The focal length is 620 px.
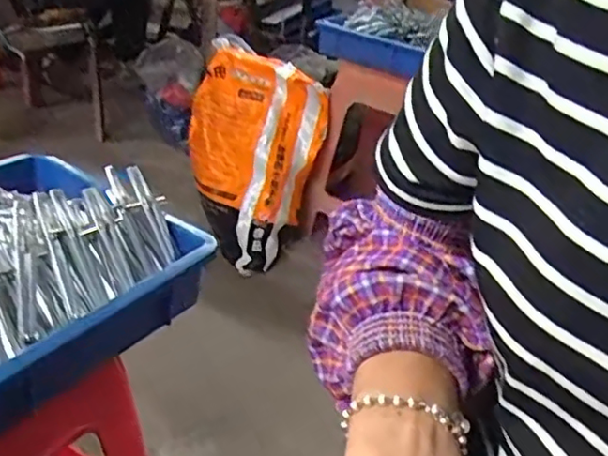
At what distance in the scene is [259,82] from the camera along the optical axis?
1384 mm

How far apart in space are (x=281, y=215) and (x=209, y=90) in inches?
12.92

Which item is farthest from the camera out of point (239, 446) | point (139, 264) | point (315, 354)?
point (239, 446)

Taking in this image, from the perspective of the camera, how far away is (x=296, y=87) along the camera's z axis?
1.401 meters

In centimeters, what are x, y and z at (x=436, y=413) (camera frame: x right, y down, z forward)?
(6.2, 8.7, 29.1)

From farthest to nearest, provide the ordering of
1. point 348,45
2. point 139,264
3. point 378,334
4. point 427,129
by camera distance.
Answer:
point 348,45
point 139,264
point 378,334
point 427,129

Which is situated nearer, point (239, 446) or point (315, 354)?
point (315, 354)

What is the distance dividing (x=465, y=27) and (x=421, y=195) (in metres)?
0.082

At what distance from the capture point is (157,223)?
60.9 cm

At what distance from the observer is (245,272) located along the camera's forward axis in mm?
1418

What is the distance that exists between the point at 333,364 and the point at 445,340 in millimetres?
77

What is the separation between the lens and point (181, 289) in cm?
57.7

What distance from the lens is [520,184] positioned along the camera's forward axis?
24.9 cm

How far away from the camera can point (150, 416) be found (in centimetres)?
98.9

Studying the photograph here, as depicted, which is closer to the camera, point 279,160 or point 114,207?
point 114,207

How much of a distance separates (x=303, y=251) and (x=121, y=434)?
953 mm

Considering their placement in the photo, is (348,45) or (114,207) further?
(348,45)

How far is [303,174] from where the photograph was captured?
1.437 m

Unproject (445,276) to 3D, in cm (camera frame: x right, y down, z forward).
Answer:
(8.0, 2.7, 35.2)

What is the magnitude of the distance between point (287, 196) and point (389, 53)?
0.401 m

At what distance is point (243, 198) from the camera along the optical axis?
1.381 m

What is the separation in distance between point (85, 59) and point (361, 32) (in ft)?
3.228

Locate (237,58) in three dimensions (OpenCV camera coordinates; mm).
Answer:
(-148, -379, 1391)
